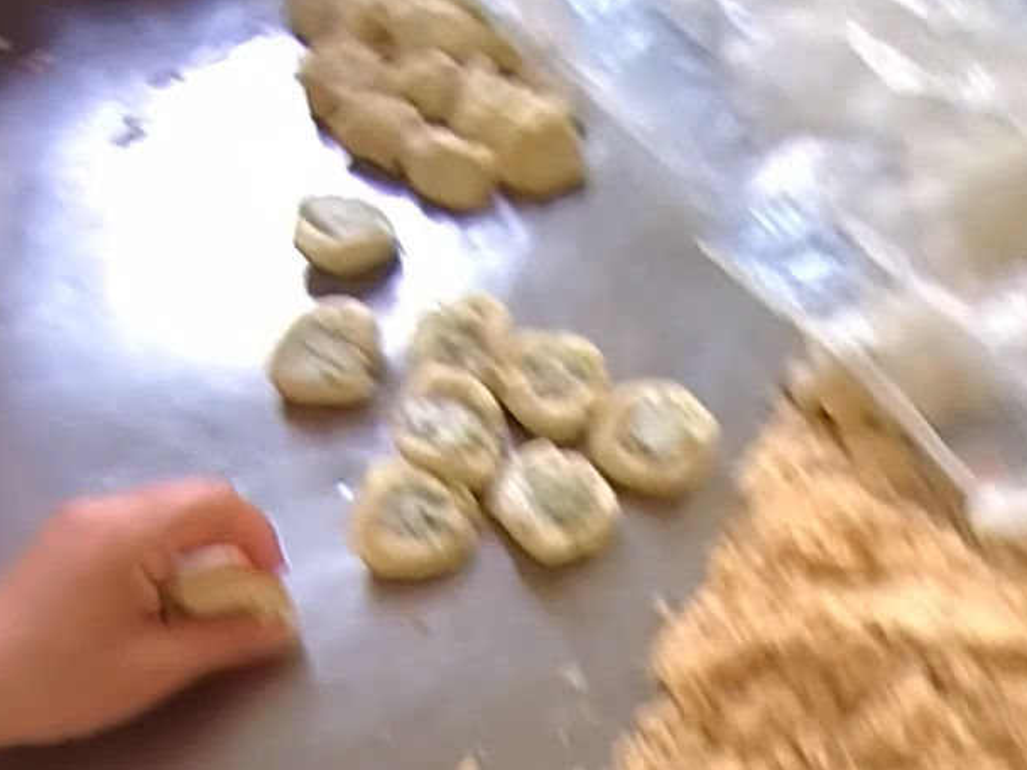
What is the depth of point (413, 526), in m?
0.439
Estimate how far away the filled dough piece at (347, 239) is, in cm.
52.7
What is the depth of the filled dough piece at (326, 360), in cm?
49.3
